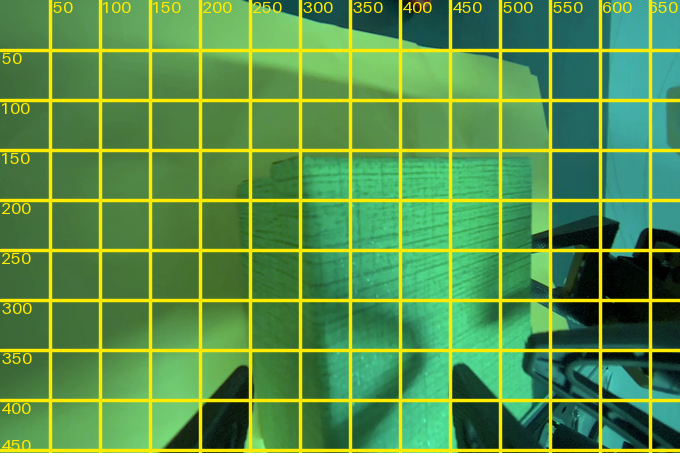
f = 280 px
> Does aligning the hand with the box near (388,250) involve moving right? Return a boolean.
true
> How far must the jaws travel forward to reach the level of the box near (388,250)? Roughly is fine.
about 17 mm
